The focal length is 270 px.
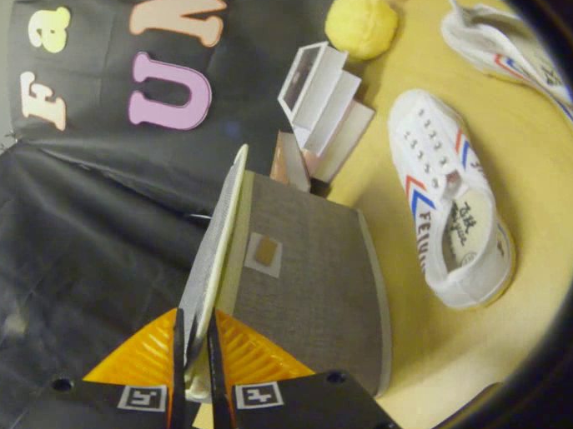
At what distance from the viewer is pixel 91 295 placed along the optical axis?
0.693 meters

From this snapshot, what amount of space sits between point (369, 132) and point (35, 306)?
1.039 m

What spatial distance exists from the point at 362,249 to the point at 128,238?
37.55 inches

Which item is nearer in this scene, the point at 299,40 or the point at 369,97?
the point at 369,97

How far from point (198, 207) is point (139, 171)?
34.2 cm

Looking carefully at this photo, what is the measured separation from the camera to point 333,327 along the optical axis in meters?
0.188

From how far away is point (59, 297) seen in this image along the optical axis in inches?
24.43

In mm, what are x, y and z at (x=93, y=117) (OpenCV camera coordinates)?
(-809, -505, 906)

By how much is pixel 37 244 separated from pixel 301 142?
100.5 cm

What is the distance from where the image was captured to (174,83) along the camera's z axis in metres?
0.826

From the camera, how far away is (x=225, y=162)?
107.2cm

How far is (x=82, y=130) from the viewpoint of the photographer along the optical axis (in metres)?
0.954

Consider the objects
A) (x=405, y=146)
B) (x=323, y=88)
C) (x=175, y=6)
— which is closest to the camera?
(x=405, y=146)

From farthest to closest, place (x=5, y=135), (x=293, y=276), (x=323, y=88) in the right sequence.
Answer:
1. (x=5, y=135)
2. (x=323, y=88)
3. (x=293, y=276)

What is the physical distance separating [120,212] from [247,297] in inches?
42.36

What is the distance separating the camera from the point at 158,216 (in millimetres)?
1064

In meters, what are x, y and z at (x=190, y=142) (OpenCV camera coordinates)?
(-0.374, -0.335, 1.017)

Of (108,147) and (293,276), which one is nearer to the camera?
(293,276)

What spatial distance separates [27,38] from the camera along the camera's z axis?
1.710 feet

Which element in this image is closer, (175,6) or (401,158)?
(401,158)

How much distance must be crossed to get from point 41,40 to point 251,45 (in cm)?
91.8

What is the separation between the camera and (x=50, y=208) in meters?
0.843

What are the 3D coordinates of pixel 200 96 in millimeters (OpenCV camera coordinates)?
(-284, -496, 872)
